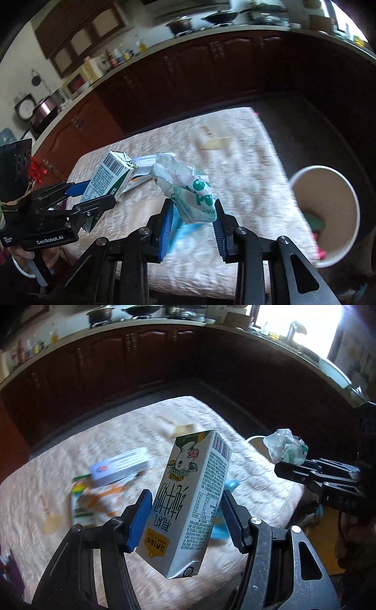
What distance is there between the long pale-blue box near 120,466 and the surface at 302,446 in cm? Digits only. 26.6
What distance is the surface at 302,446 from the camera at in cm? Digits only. 11.9
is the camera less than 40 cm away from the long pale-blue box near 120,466 yep
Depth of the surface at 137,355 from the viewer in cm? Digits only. 97.1
